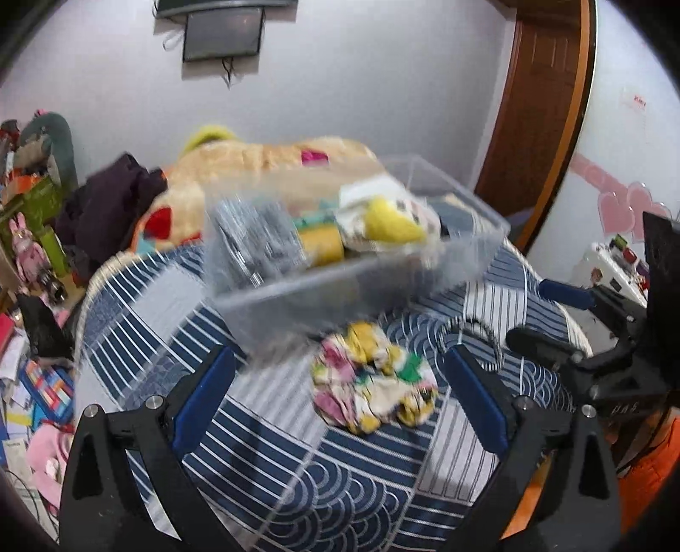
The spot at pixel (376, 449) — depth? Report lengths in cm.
14.3 cm or so.
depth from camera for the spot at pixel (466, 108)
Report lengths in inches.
The depth is 62.1 in.
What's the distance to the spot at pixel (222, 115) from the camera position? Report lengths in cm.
It's about 110.7 cm away.
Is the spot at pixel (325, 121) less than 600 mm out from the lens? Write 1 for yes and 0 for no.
0
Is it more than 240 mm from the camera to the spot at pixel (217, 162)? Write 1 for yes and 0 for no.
1
